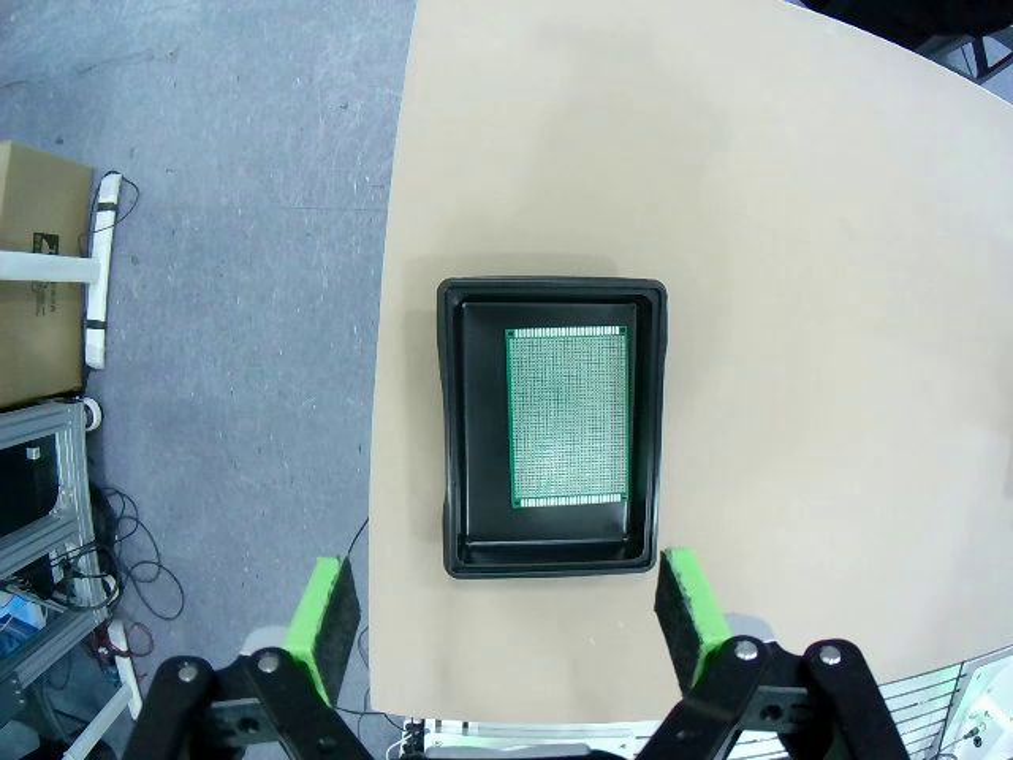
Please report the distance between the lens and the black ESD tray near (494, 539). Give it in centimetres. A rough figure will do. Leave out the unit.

38

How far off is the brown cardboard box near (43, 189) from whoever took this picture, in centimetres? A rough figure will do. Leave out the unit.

94

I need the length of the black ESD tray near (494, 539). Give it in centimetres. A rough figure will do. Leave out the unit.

19

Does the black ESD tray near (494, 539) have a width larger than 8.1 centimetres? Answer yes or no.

Yes.

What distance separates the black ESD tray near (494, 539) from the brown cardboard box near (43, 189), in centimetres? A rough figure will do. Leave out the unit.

132

